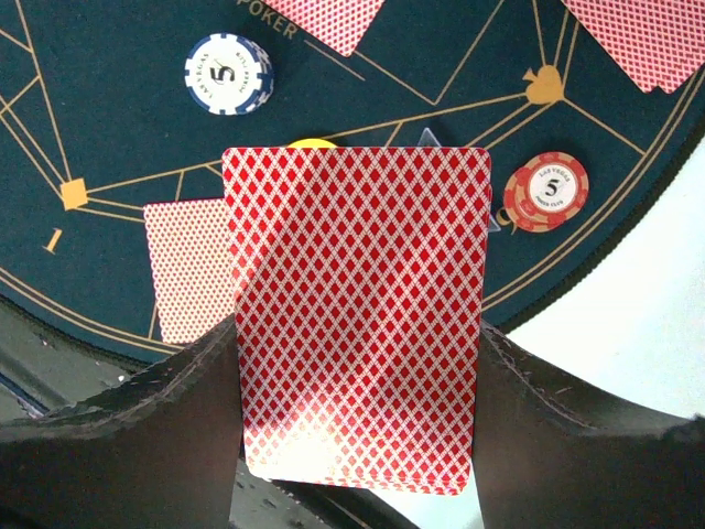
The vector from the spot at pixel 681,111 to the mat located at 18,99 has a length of 39 centimeters.
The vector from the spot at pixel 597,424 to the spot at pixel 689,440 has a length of 2 centimeters.
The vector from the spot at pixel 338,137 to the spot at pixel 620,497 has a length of 25 centimeters.
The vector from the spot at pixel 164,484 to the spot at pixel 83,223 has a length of 26 centimeters.
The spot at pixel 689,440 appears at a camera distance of 4 centimeters.
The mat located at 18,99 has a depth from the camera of 28 centimeters.
